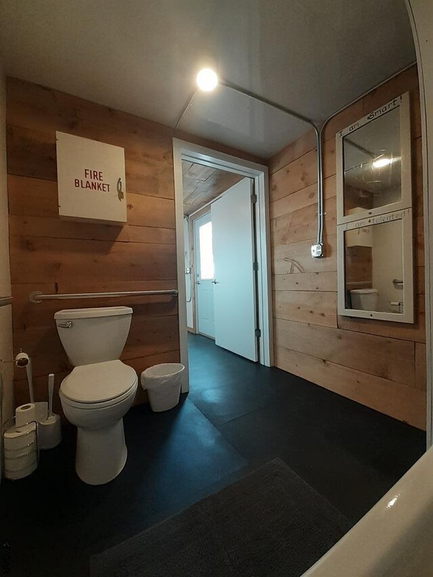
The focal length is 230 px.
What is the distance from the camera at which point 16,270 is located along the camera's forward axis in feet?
4.63

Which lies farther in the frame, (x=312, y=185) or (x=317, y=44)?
(x=312, y=185)

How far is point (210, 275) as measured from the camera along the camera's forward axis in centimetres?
388

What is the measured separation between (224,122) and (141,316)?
1708 mm

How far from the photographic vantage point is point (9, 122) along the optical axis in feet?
4.61

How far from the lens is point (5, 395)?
1.21 m

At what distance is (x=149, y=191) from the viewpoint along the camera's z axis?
6.00ft

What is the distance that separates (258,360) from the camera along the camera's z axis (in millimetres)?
2572

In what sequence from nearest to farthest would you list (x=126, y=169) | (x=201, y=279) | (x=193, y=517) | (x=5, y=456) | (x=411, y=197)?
(x=193, y=517), (x=5, y=456), (x=411, y=197), (x=126, y=169), (x=201, y=279)

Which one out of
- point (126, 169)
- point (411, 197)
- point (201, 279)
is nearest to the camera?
point (411, 197)

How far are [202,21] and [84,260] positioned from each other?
1501 mm

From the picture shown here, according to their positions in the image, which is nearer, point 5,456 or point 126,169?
point 5,456

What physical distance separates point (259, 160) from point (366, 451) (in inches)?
99.8

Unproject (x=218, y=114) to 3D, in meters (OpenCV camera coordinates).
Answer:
(0.02, -1.35, 1.76)

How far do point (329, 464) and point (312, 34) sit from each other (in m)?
2.24

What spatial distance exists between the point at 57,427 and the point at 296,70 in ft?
8.57

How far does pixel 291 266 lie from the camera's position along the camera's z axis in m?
2.21

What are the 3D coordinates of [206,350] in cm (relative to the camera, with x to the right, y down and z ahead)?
(-15, 87, 321)

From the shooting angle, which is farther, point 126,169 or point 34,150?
point 126,169

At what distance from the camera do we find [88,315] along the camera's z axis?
139 cm

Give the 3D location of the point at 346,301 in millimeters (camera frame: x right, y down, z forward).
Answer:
(1004, 99, 1750)

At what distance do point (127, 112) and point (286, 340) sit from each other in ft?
7.84

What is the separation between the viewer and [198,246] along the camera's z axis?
4.18m
